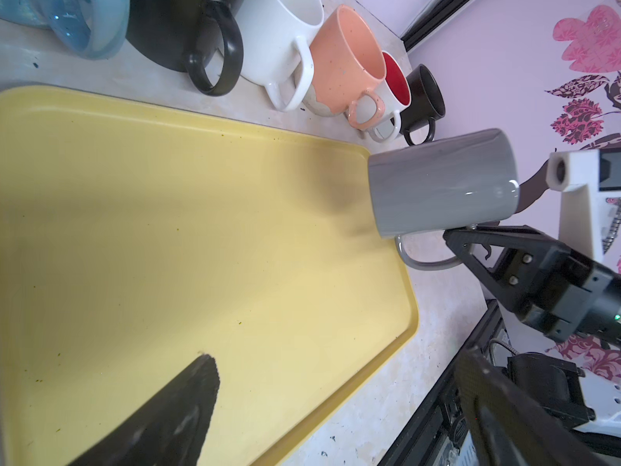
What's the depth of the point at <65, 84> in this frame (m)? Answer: Roughly 0.191 m from the viewpoint.
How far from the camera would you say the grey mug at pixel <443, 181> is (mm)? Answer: The grey mug at pixel <443, 181> sits about 202 mm away.
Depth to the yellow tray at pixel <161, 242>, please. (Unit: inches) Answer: Close to 8.0 in.
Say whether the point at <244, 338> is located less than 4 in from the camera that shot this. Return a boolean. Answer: false
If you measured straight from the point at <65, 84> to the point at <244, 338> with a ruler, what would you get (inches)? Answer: Estimated: 8.3 in.
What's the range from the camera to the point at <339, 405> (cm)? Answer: Roughly 25.0 cm.
